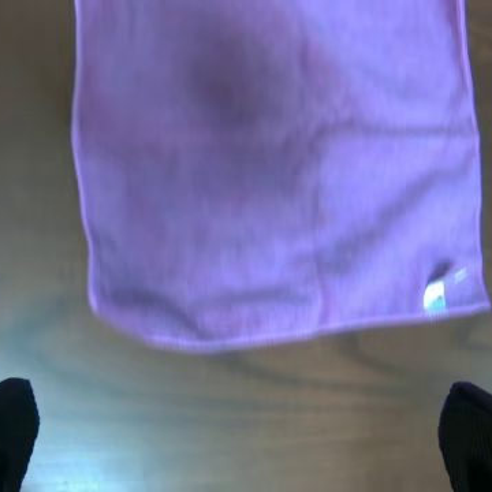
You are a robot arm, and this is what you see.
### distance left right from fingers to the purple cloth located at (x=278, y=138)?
29 millimetres to the right, more or less.

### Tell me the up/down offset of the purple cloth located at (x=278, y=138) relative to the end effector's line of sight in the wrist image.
I'd say 7 millimetres up.

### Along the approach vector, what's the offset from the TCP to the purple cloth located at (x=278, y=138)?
225 millimetres or so.

